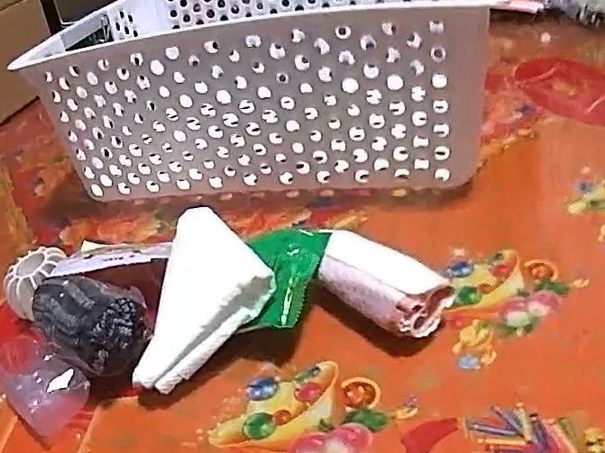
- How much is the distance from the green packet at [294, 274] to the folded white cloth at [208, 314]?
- 44 millimetres
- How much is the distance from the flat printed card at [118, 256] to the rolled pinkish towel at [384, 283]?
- 136 millimetres
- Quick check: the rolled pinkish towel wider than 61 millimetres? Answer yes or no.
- no
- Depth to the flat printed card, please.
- 269 millimetres
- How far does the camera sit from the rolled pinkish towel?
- 239 millimetres
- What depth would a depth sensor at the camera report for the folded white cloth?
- 231 millimetres
